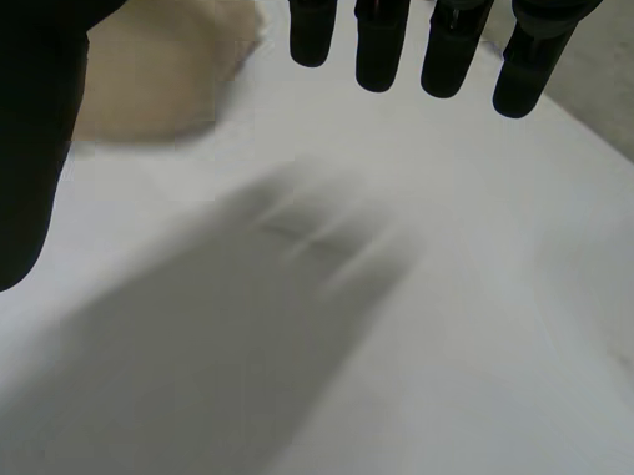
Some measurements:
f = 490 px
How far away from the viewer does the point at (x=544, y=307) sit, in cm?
The depth is 29.6 cm.
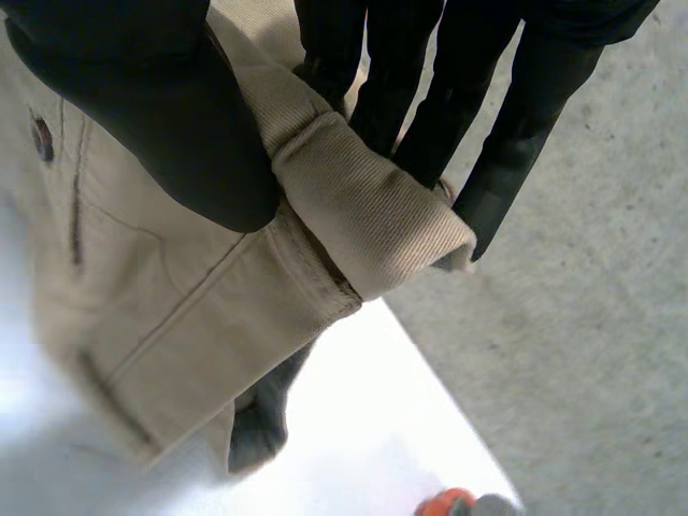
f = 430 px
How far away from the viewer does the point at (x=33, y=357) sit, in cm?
The depth is 27.9 cm.
